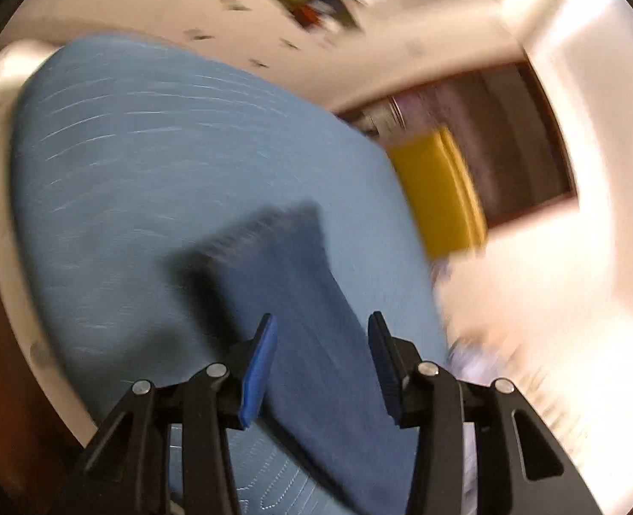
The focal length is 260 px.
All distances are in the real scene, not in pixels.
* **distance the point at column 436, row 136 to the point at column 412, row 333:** 1300 mm
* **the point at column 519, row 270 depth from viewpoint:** 1976 mm
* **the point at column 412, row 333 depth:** 683 mm
